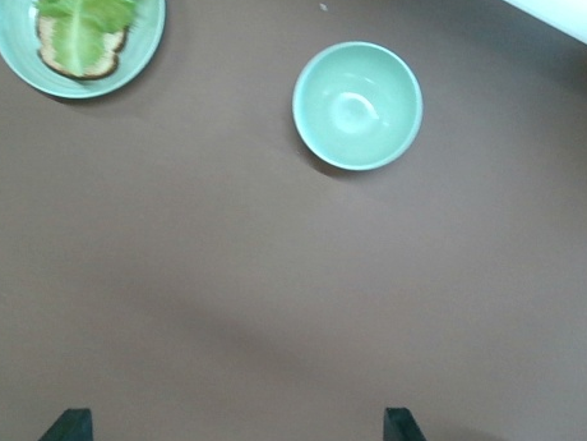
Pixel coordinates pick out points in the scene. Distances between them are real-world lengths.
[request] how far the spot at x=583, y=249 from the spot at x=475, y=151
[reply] Approximately 17.1 centimetres.
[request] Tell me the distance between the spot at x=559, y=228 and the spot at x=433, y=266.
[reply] Approximately 15.3 centimetres.
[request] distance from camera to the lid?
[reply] Not found.
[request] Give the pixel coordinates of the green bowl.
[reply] x=355, y=105
